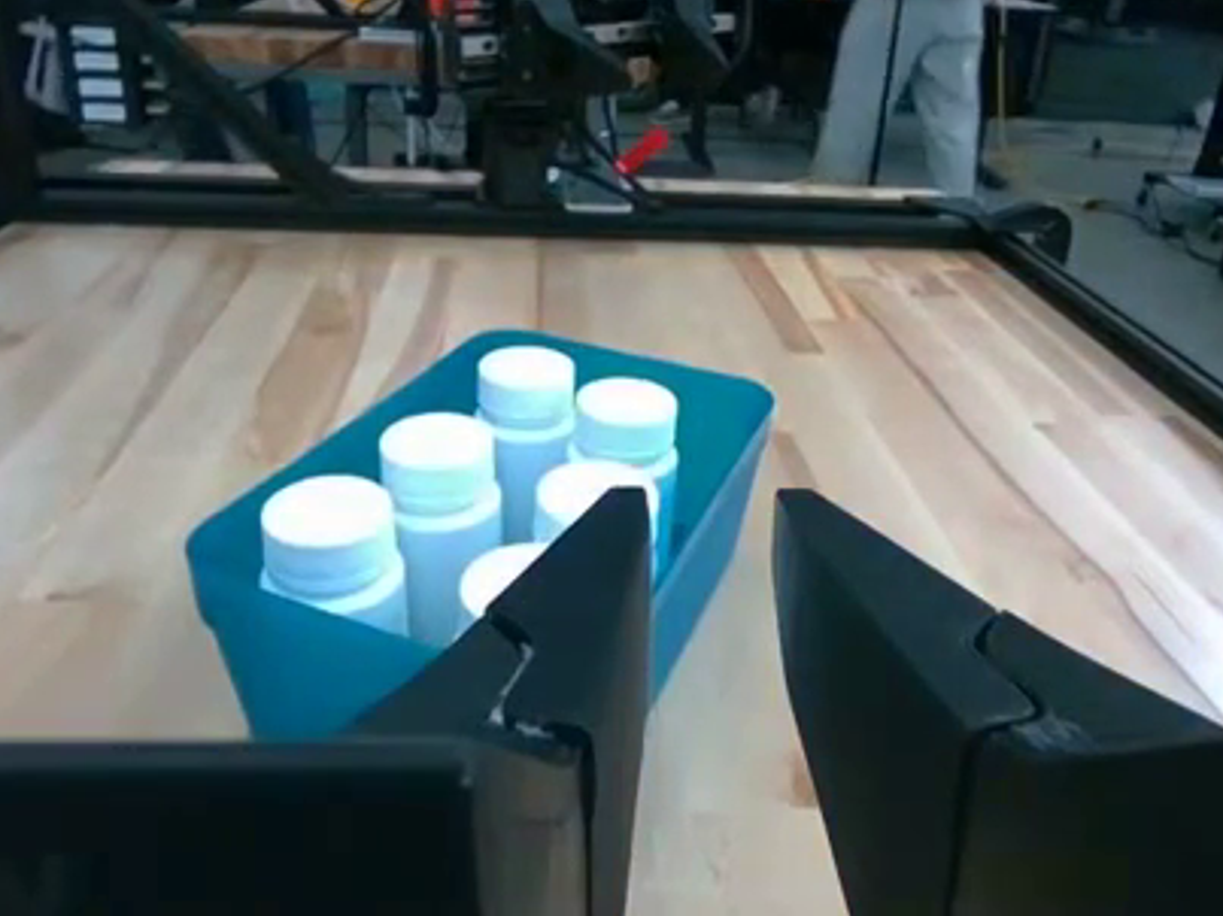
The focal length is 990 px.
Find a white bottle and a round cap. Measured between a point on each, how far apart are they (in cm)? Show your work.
White bottle: pixel (335, 571), depth ≈ 26.2 cm
Round cap: pixel (438, 444), depth ≈ 29.6 cm
Gap in the image plane ≈ 3.8 cm
Depth gap = 29.6 − 26.2 = 3.4 cm
Distance = √(gap in the image plane² + depth gap²) = √(3.8² + 3.4²) = 5.1 cm
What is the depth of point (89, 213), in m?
0.708
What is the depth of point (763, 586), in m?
0.372
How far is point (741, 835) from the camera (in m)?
0.271
